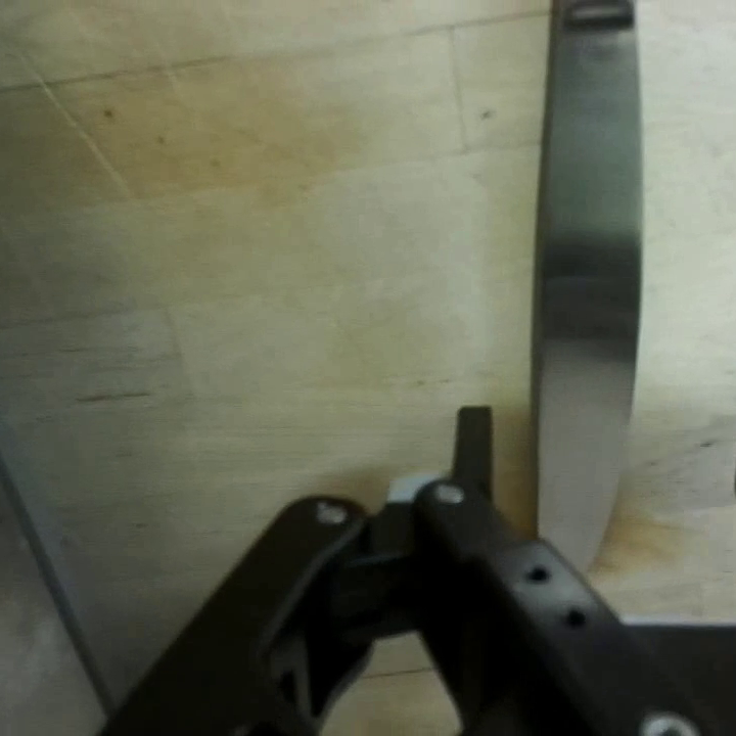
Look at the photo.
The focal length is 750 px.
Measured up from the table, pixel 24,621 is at 2.5in.
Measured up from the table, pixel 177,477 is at 0.0in.
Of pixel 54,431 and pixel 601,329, pixel 601,329 is higher.
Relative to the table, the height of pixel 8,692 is 2.8in.
